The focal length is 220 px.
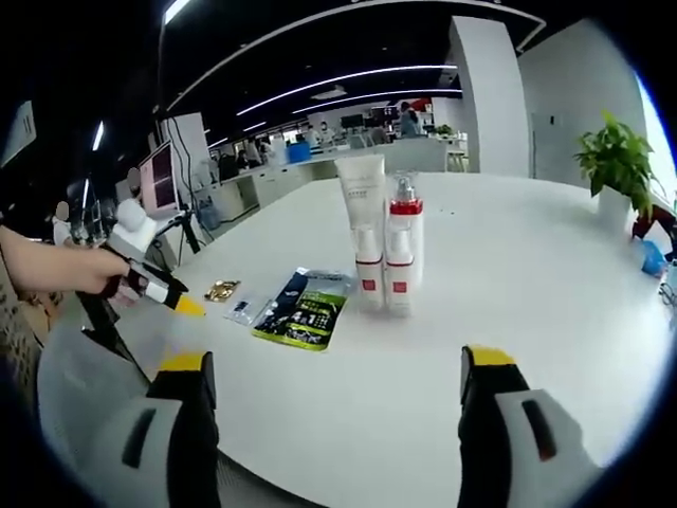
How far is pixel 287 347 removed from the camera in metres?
0.253

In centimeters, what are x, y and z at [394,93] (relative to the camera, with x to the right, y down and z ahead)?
(149.2, -415.5, 457.3)

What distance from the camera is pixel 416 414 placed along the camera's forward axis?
0.152 metres

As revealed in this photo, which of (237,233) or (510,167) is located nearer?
(237,233)

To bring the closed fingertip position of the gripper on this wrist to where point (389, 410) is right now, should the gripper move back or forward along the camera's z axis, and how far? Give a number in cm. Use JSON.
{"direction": "forward", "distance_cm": 3.5}

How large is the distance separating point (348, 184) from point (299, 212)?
0.497 meters

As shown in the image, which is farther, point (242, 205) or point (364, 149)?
point (242, 205)

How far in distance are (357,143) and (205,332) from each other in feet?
11.889

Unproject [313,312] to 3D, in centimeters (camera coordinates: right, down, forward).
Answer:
(-3.2, 8.2, 29.8)

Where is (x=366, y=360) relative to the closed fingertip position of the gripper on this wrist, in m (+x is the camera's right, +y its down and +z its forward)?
(0.021, 0.061, 0.092)

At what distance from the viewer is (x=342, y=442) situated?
0.141m

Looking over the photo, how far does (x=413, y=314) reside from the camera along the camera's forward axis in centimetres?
26.4

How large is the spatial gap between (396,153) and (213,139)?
566.9 cm

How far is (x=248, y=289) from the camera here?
0.381 m

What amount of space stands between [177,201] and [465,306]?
0.748m

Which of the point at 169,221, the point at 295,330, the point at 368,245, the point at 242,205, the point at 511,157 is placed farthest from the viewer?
the point at 242,205

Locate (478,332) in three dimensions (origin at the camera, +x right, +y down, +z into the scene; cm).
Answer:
(16.6, 9.3, 21.0)

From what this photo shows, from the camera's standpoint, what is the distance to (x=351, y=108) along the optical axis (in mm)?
4893

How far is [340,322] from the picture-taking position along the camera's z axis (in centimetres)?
27.7

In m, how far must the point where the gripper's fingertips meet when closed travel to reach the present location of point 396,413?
0.105

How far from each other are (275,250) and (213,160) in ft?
12.378

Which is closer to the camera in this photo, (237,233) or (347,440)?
(347,440)

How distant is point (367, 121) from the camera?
14.643ft

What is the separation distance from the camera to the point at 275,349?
25.3 centimetres

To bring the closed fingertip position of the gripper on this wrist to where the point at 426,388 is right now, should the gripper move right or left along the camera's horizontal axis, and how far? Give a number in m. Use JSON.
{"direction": "right", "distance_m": 0.075}

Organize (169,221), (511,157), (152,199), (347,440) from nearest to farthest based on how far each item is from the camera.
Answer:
(347,440), (169,221), (152,199), (511,157)

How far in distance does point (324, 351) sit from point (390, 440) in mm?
129
